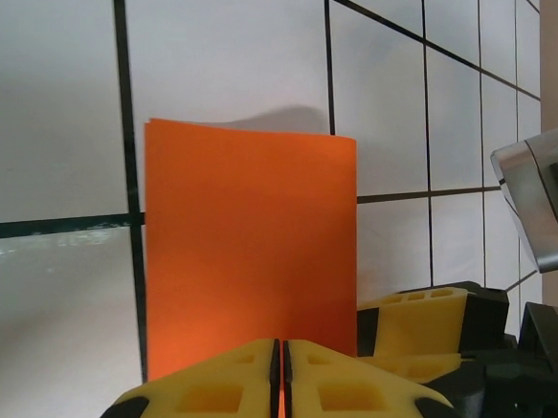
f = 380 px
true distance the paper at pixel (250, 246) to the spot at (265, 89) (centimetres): 6.4
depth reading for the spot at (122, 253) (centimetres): 11.5
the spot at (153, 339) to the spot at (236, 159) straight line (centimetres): 6.8
